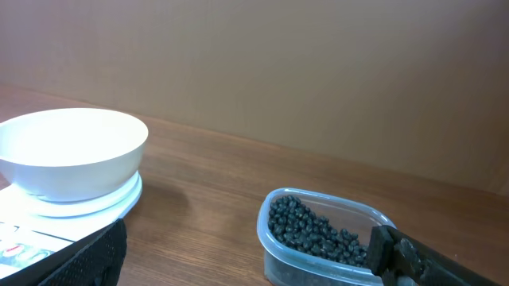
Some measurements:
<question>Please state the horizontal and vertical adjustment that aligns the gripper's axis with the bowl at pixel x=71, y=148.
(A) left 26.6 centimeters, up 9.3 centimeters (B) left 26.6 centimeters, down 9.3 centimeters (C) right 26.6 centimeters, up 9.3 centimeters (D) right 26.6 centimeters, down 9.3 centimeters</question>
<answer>B</answer>
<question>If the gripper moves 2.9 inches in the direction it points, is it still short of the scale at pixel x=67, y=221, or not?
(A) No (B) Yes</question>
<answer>B</answer>
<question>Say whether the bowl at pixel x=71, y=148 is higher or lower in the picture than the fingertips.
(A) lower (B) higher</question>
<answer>B</answer>
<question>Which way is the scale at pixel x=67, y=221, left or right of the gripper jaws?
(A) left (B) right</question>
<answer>A</answer>
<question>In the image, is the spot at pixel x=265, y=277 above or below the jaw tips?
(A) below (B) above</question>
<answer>A</answer>
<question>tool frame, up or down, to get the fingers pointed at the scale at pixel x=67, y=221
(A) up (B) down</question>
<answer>B</answer>
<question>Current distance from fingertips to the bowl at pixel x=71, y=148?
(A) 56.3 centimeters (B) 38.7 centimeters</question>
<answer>B</answer>
